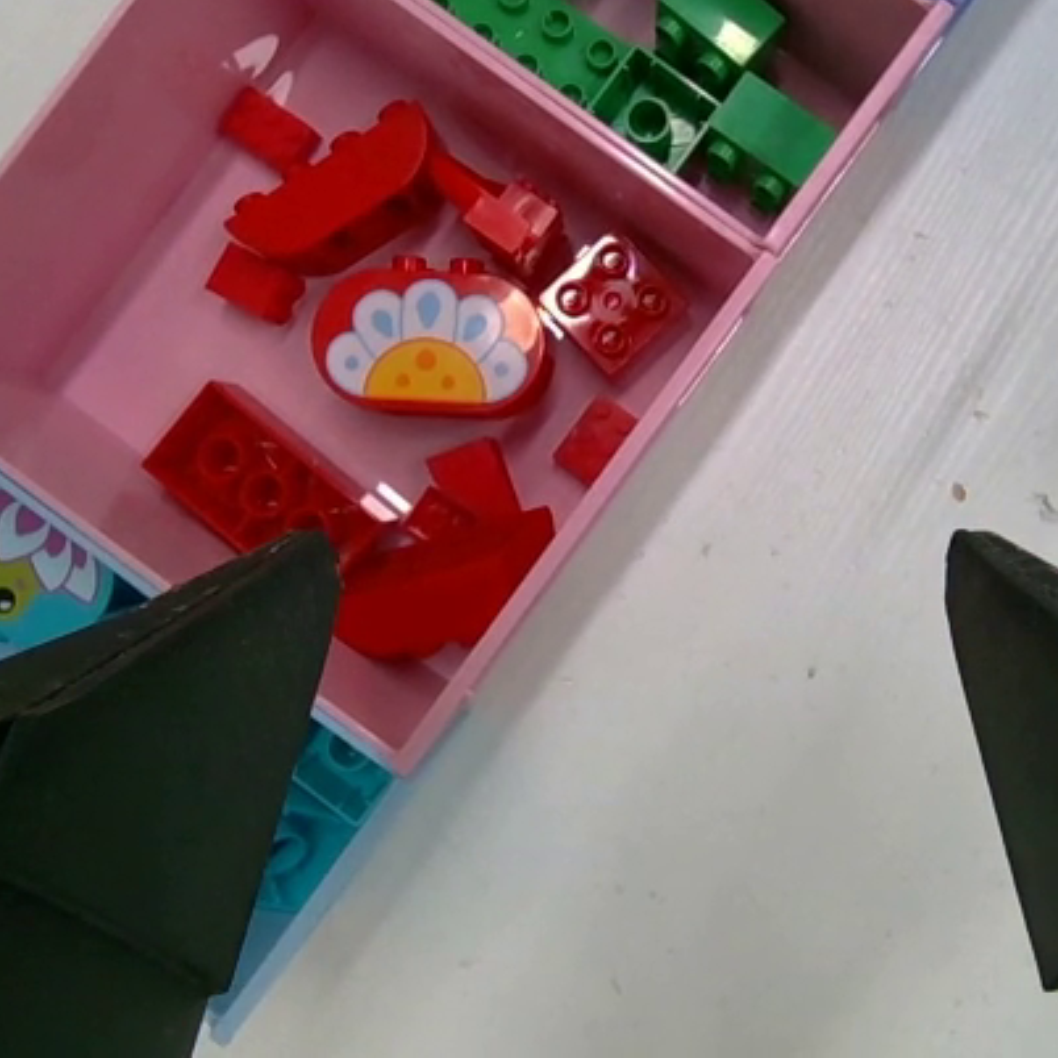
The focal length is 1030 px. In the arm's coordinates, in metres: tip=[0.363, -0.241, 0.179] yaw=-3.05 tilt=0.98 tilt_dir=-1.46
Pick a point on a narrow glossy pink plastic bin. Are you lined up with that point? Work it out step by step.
Narrow glossy pink plastic bin: at (61, 327)
Where the gripper would land if it went straight down: (665, 543)
Gap right in the image ≈ -0.173 m
Gap up in the image ≈ 0.062 m
Image right, in the arm's axes = (cos(yaw), sin(yaw)) = (cos(-3.05), sin(-3.05)) = (-0.996, -0.091)
Image up, in the arm's axes = (-sin(yaw), cos(yaw)) = (0.091, -0.996)
Move = gap right × image right + gap up × image up = -0.173 × (-0.996, -0.091) + 0.062 × (0.091, -0.996) = (0.178, -0.046) m
Target = tip + move = (0.363, -0.241) + (0.178, -0.046) = (0.541, -0.287) m
Length of the move = √(0.178² + (-0.046)²) = 0.184 m
Lined up (within 0.02 m)? 0.184 ≥ 0.02, so no
